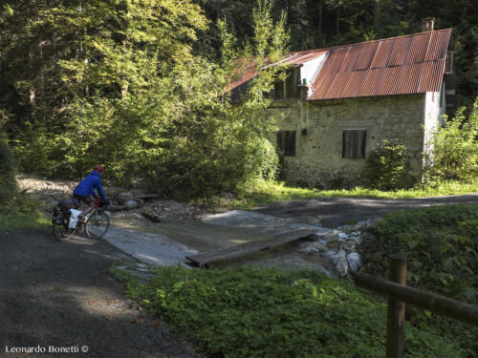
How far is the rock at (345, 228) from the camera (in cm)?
785.2
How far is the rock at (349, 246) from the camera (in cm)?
669.9
